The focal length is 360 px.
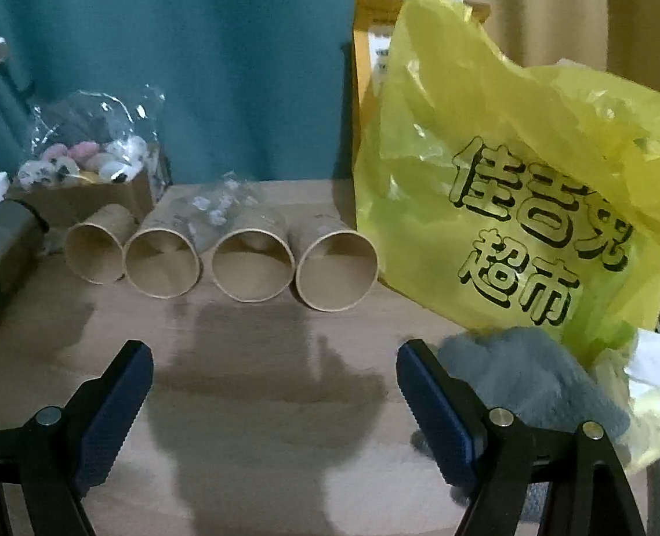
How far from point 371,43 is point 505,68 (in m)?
0.198

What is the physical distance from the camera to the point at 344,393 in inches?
9.53

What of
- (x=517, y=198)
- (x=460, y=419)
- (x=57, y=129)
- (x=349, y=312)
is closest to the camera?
(x=460, y=419)

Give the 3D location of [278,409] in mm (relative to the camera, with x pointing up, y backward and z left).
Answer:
(-98, -231, 33)

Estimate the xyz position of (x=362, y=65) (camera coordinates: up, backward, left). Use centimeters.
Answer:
(21.0, -33.4, -4.1)

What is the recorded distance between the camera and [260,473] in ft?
0.636

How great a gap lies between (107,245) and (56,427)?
340mm

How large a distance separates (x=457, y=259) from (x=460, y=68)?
0.480ft

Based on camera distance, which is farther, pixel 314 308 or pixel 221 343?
pixel 314 308

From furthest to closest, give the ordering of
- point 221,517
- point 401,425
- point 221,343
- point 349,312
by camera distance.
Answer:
point 349,312, point 221,343, point 401,425, point 221,517

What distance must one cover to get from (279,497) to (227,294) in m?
0.191

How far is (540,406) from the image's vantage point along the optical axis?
17.1 cm

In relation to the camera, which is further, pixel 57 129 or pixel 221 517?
pixel 57 129

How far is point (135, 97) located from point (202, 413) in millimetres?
432

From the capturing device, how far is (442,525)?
0.164 meters

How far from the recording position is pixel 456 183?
27.3 centimetres

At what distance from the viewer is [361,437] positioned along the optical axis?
8.46 inches

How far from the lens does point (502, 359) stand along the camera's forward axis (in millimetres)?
194

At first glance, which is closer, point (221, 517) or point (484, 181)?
point (221, 517)

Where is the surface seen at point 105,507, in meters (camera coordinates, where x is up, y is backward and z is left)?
(-0.159, -0.157, 0.134)

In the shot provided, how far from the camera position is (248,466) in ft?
0.647

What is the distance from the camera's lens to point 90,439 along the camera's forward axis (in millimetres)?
61

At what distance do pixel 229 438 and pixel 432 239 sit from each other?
217mm
